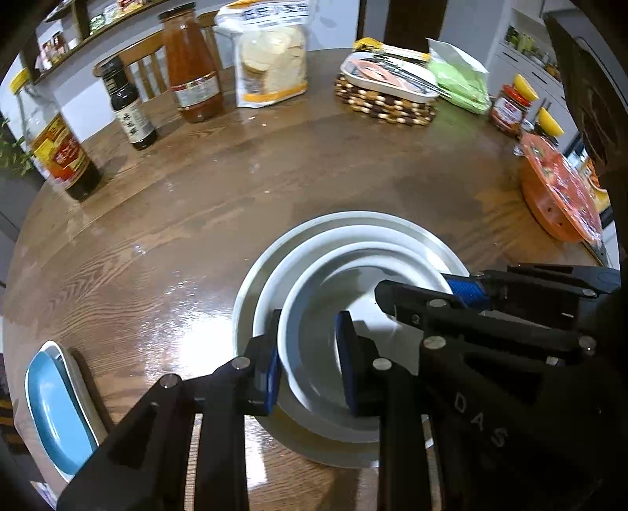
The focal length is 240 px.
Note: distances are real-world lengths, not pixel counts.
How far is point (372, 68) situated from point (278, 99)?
0.150 meters

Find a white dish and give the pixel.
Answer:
(81,392)

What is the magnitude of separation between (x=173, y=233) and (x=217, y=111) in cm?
20.8

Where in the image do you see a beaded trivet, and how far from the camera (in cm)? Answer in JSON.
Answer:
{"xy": [386, 105], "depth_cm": 27.0}

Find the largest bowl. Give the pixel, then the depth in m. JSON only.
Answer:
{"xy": [251, 283], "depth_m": 0.117}

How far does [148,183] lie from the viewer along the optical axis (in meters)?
0.230

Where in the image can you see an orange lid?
(561, 193)

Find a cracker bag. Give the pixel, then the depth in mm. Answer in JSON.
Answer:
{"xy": [271, 59], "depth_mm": 228}

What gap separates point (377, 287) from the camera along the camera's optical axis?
11.4cm

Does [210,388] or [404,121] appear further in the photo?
[404,121]

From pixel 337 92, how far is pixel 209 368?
0.387m

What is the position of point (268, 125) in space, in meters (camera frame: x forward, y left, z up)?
(0.271, 0.059, 0.167)

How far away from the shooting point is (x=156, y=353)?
153 mm

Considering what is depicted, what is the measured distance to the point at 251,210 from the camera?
0.212 meters

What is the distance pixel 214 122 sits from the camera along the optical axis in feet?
0.915

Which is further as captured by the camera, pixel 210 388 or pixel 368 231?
pixel 368 231

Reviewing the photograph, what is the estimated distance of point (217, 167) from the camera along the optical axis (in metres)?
0.238

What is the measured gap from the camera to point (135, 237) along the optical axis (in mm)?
198

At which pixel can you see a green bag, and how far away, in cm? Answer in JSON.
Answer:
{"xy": [459, 79], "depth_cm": 28.4}

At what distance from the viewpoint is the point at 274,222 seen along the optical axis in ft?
0.676

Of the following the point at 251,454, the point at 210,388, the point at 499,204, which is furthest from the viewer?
the point at 499,204

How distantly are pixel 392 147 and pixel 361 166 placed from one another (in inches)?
2.34

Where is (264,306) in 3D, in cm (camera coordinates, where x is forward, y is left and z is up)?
(10.7, 2.3, -2.2)
